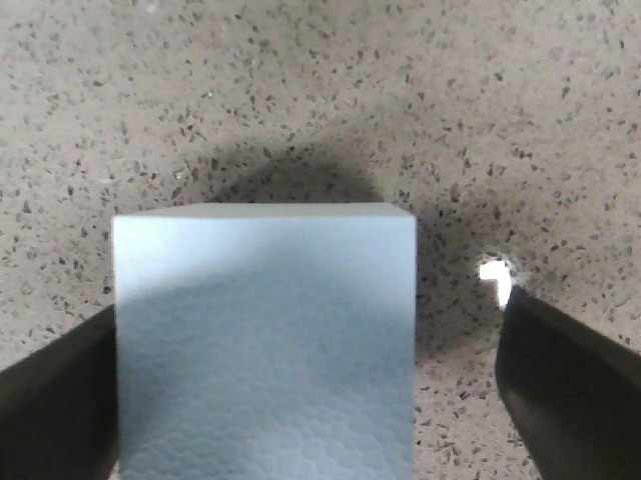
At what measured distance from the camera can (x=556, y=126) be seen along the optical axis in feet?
0.49

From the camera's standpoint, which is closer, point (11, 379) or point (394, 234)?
point (11, 379)

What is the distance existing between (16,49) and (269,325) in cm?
13.0

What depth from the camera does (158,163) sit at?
0.16m

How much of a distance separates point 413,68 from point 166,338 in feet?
0.35

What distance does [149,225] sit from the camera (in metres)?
0.10

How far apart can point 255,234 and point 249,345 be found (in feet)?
0.07

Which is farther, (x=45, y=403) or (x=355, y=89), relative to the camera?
(x=355, y=89)

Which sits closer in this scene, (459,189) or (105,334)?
(105,334)

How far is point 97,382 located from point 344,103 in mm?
104

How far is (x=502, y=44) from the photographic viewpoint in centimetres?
15.0

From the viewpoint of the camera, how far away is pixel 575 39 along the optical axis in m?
0.15

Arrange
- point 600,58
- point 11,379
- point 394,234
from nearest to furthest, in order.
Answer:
point 11,379 → point 394,234 → point 600,58

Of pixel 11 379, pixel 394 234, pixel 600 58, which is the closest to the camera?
pixel 11 379

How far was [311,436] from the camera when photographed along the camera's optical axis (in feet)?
0.32

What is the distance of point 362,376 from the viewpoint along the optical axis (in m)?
0.10

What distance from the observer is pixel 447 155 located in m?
0.15

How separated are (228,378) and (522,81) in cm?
12.0

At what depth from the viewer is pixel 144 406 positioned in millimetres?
99

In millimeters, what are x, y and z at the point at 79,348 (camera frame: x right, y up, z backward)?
(-40, -21, -81)

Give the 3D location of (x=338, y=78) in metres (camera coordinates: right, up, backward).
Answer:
(0.005, 0.043, -0.153)

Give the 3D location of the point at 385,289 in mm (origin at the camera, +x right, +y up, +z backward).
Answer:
(12, -14, -96)

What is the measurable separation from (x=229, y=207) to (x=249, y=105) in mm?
37
